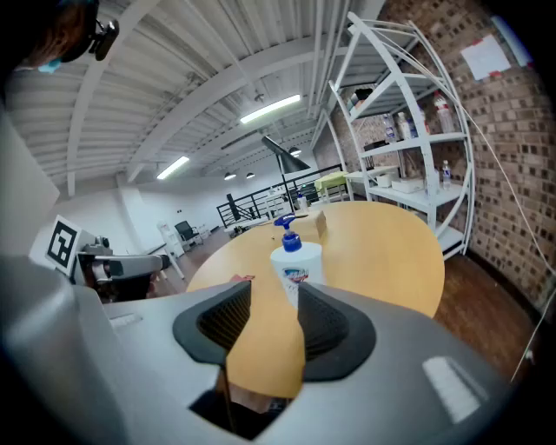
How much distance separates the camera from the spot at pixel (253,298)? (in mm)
About 308 mm
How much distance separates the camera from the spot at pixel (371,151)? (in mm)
About 963 mm
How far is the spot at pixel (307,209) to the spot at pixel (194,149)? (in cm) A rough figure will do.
About 392 cm
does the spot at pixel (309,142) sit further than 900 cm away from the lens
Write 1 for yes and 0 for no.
0
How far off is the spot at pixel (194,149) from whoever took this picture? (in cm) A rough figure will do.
About 315 cm
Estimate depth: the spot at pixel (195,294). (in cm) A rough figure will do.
About 7 cm
